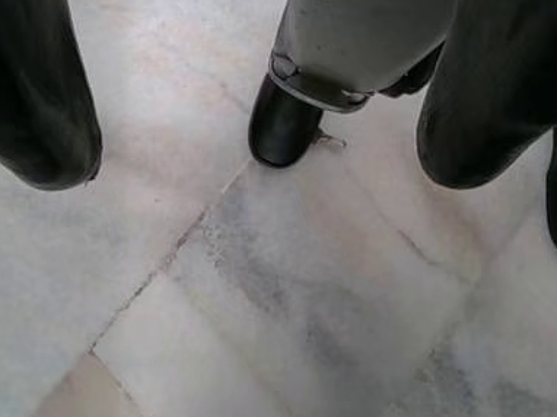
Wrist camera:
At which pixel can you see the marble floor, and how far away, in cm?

(219, 334), 60 centimetres

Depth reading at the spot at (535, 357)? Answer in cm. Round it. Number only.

62

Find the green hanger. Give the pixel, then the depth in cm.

Not in this picture.

